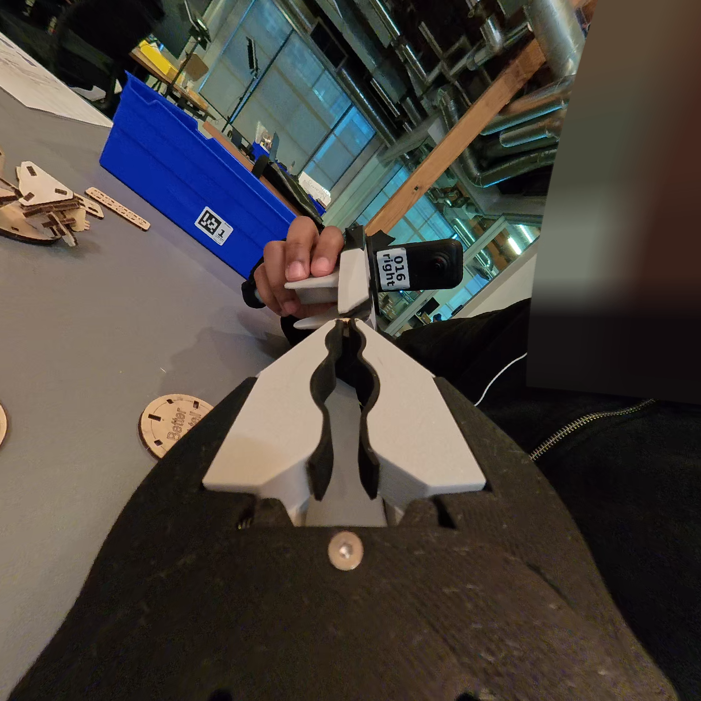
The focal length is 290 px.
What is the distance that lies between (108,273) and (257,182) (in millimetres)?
400

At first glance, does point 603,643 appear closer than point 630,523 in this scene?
Yes

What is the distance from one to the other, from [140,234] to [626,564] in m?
0.461

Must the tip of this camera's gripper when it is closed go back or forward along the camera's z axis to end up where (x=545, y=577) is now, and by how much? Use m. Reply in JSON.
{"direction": "back", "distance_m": 0.102}

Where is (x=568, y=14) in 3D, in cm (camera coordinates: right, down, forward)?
(139.4, -215.1, 188.0)

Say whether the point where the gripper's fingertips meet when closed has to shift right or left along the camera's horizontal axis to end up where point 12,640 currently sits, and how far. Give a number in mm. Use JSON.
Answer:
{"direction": "left", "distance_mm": 96}

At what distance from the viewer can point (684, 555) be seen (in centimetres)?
15.5

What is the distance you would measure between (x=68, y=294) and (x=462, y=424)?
9.30 inches

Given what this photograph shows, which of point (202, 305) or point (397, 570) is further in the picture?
point (202, 305)

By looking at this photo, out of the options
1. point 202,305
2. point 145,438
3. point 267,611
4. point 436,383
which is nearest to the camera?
point 267,611

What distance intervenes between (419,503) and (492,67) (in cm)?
433.8

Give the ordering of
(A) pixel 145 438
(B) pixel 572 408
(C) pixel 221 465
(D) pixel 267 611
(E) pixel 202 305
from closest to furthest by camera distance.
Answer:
(D) pixel 267 611
(C) pixel 221 465
(A) pixel 145 438
(B) pixel 572 408
(E) pixel 202 305

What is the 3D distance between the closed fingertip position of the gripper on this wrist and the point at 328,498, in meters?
0.144

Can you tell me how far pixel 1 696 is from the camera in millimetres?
77

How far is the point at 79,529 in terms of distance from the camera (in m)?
0.110

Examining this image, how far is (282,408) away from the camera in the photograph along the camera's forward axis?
8.4 cm

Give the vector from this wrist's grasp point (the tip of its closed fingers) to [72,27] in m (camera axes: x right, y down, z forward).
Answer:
(-1.283, -1.472, 1.202)

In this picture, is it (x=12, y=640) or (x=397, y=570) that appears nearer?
(x=397, y=570)

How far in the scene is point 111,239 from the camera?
25.8 centimetres

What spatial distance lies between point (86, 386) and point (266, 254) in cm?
14.6

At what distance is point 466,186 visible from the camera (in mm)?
3970

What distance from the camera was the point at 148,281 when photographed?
253mm

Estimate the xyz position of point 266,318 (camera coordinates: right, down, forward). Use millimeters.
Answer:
(-109, -41, 382)

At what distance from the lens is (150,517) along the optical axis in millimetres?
58

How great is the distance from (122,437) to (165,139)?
358mm

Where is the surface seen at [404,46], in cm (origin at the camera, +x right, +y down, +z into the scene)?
(62.8, -354.8, 342.9)

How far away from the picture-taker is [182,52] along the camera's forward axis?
11.847 ft
